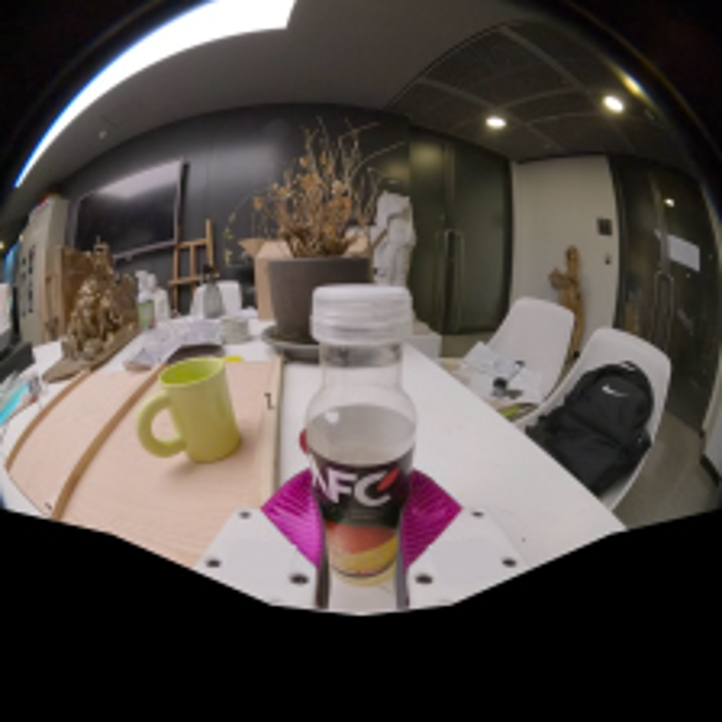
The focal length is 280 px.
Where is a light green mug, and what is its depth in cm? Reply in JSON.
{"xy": [198, 398], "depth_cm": 23.8}
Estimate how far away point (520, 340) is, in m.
1.180
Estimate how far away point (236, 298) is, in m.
1.803
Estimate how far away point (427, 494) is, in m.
0.108
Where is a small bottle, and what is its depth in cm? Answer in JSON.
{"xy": [359, 423], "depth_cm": 9.1}
